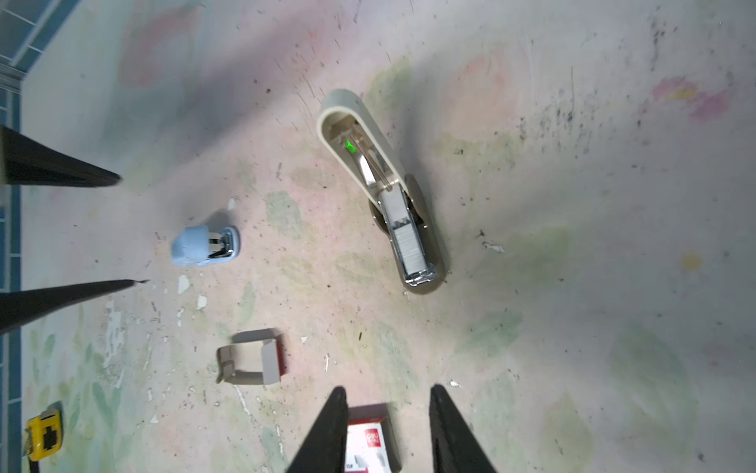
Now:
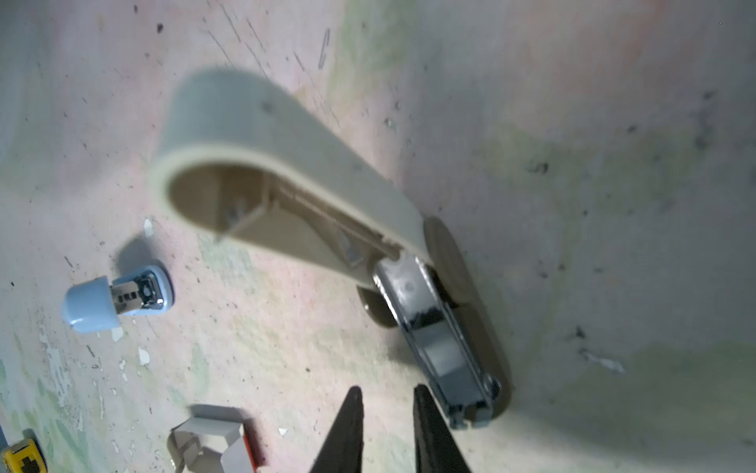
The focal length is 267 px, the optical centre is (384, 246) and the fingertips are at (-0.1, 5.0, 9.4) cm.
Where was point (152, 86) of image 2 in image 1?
[255, 120]
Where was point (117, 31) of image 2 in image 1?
[241, 92]
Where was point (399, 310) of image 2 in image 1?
[388, 219]
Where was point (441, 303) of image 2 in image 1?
[410, 217]
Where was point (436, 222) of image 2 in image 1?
[411, 177]
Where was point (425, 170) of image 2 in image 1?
[406, 156]
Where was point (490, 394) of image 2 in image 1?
[433, 267]
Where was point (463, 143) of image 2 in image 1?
[425, 142]
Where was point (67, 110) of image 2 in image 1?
[191, 134]
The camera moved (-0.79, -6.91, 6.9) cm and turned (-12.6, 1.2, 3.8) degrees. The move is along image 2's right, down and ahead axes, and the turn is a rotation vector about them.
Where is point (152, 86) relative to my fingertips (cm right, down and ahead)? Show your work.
In image 1: (255, 120)
Lens distortion: small
With the camera's turn undone = (255, 120) rotated by (12.6, -1.2, -3.8) degrees = (218, 47)
Disparity in x = 218 - 152 = 66 px
Pixels from centre = 218 - 384 = -166 px
Depth = (focal length · move right - pixels from centre · move ahead) / disparity = (267 · (-0.79) - (-166) · 6.9) / 66 = (-210.93 - (-1145.4)) / 66 = 934.47 / 66 = 14.2 cm
Right of the camera ≈ -12.4 cm
Down from the camera ≈ -8.0 cm
Offset = (right, down, depth) - fingertips = (-12.4, -8.0, 14.2) - (-0.1, 5.0, 9.4) = (-12.3, -13.0, 4.8) cm
If I closed now, would that point be between the fingertips? no
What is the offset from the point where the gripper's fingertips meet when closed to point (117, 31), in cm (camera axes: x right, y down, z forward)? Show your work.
In image 1: (241, 92)
Lens distortion: small
With the camera's turn undone = (241, 92) rotated by (12.6, -1.2, -3.8) degrees = (194, 11)
Disparity in x = 194 - 117 = 77 px
Pixels from centre = 194 - 384 = -190 px
Depth = (focal length · move right - pixels from centre · move ahead) / disparity = (267 · (-0.79) - (-190) · 6.9) / 77 = (-210.93 - (-1311)) / 77 = 1100.07 / 77 = 14.3 cm
Right of the camera ≈ -14.3 cm
Down from the camera ≈ -10.8 cm
Offset = (right, down, depth) - fingertips = (-14.3, -10.8, 14.3) - (-0.1, 5.0, 9.4) = (-14.2, -15.8, 4.9) cm
If I closed now, would that point be between the fingertips? no
